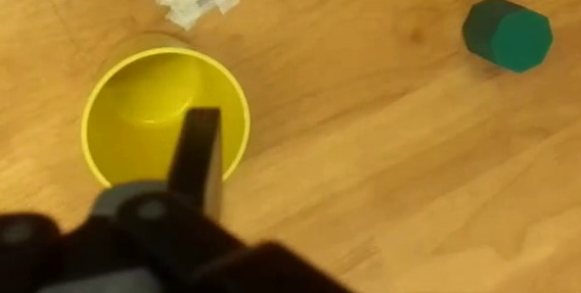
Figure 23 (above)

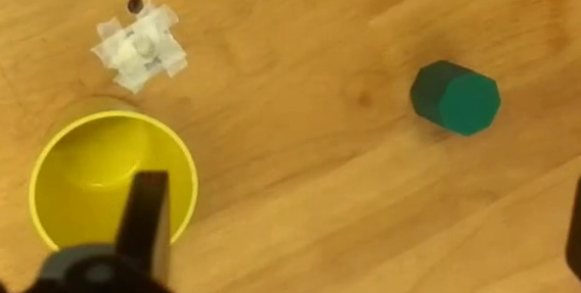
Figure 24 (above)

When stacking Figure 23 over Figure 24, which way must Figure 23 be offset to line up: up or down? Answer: down
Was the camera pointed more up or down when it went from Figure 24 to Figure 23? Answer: down
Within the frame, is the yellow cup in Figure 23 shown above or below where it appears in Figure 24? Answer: above
